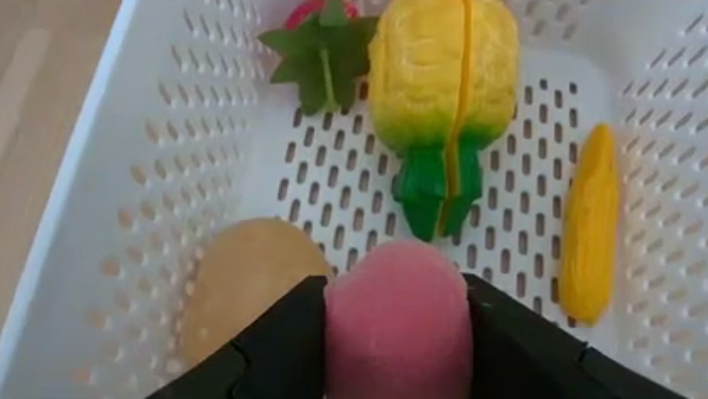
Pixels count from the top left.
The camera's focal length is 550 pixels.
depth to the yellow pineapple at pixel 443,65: 15.8 cm
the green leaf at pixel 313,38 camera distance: 17.8 cm
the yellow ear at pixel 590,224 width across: 1.6 cm
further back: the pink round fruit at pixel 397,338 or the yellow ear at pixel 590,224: the yellow ear
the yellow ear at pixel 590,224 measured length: 6.7 cm
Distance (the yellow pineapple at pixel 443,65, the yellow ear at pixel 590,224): 6.9 cm
